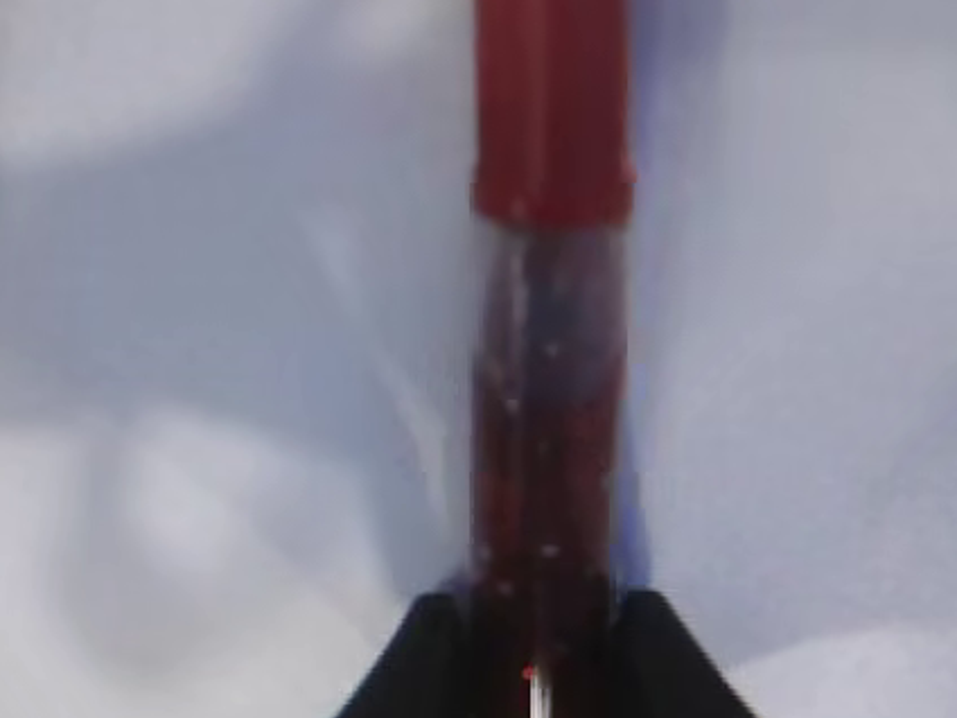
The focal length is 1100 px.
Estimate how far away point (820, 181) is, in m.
0.101
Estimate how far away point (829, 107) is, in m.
0.098
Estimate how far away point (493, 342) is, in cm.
9.9
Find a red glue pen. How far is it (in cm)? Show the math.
Location: (549, 346)
Edges: (473, 435), (618, 436)
Apparent size = sqrt((618 - 473)**2 + (436 - 435)**2) = 145 px
True size ~ 1.4 cm
Distance = focal length * true size / apparent size = 1100 * 1.4 / 145 = 10.6 cm
